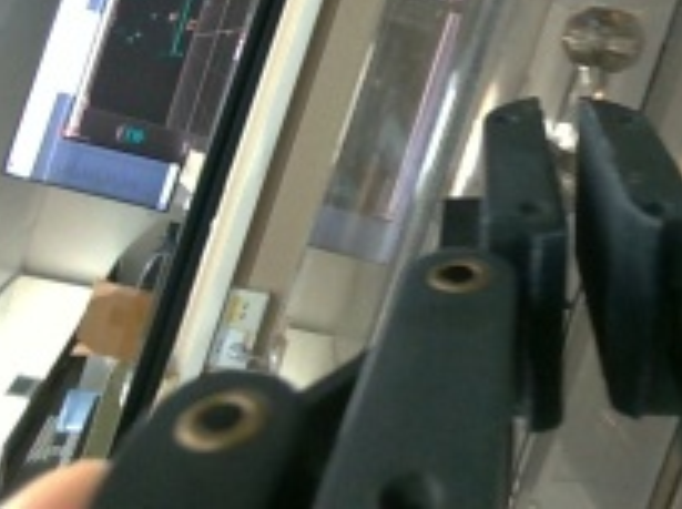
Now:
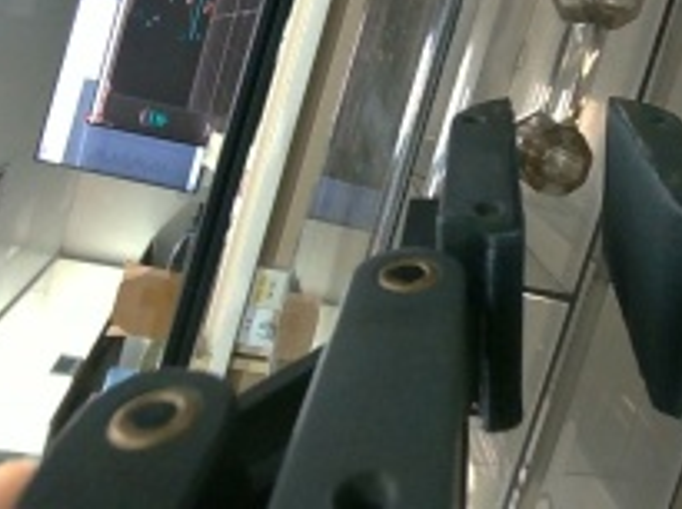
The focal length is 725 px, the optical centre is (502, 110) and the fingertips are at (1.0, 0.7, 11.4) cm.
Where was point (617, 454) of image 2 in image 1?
[597, 460]
